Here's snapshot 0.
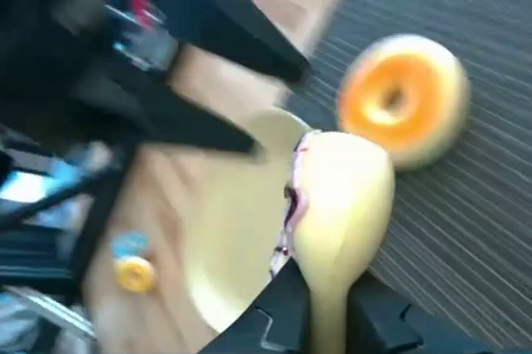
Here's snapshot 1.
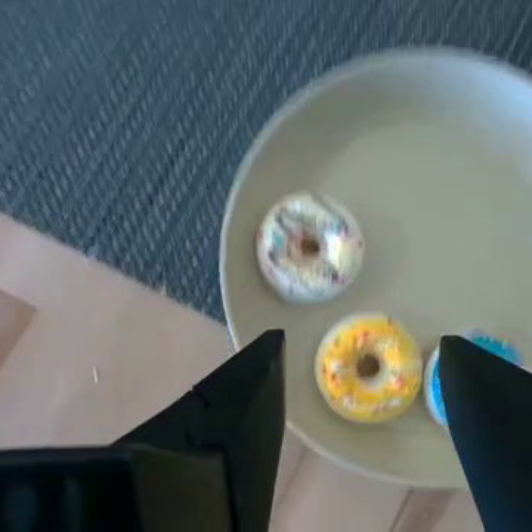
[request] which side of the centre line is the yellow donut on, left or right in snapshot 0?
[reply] left
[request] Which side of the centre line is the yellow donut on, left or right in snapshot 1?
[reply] right
